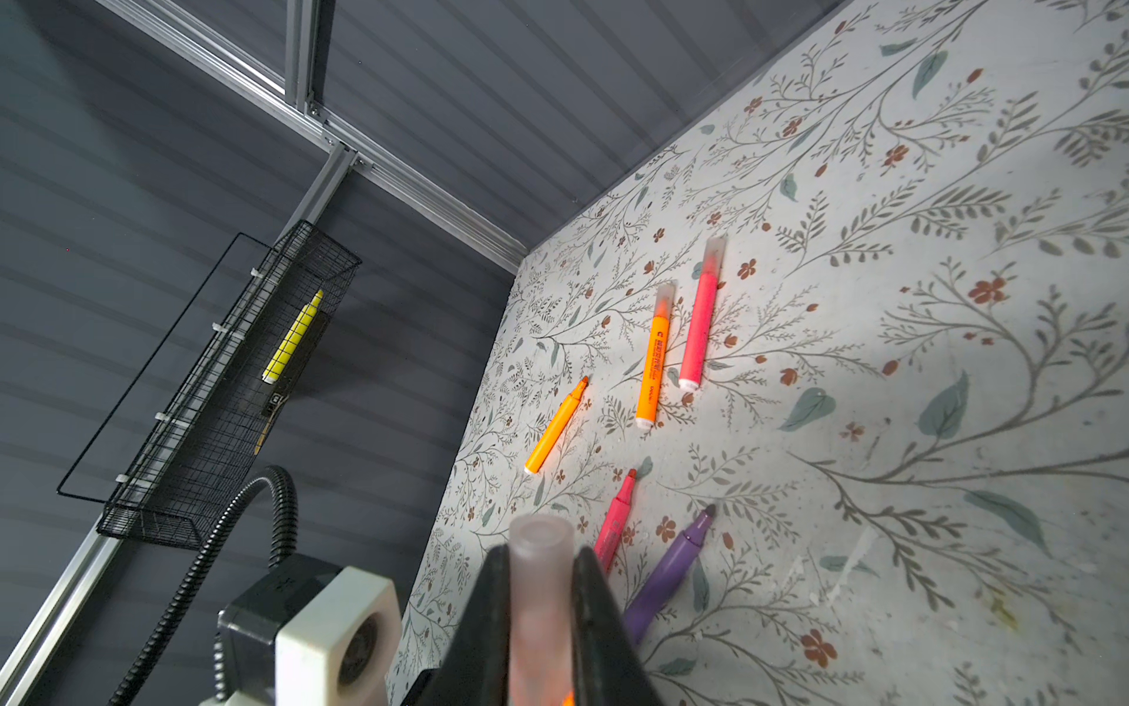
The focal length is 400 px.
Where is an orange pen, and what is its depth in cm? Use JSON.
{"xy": [570, 403], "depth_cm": 43.4}
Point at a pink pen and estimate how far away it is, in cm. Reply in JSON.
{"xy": [715, 246], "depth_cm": 34.9}
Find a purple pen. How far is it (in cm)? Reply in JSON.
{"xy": [672, 569], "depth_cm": 25.4}
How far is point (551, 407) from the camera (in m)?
0.48
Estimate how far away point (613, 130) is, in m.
0.57
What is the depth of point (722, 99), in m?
0.47
